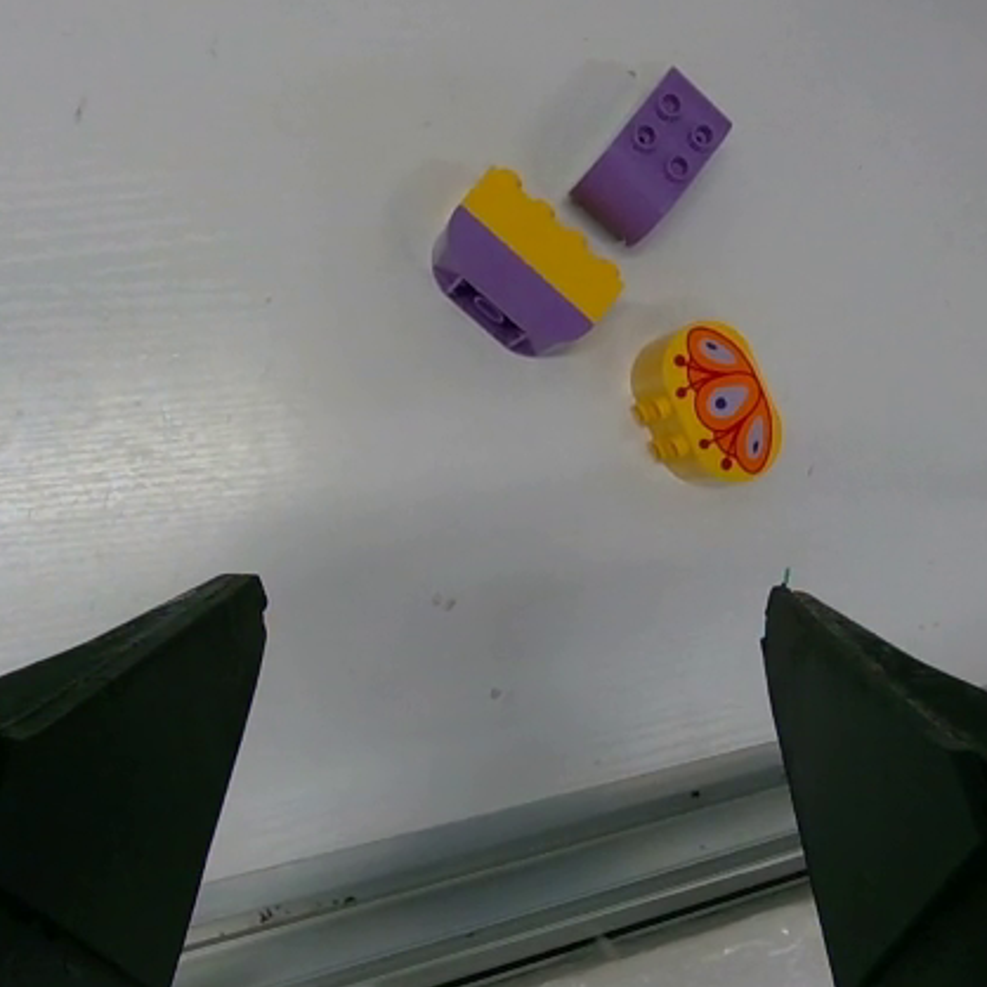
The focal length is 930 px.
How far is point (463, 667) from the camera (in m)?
0.351
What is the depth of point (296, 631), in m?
0.333
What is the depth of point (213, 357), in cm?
32.5
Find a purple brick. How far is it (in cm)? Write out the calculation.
Location: (657, 154)
Edge pixels: (602, 223), (705, 97)
Span in the image = √((705 − 602)² + (223 − 97)²) = 163 px
True span ≈ 6.0 cm
Distance from the camera = focal length × true span / span in the image = 930 × 6.0 / 163 = 34.2 cm
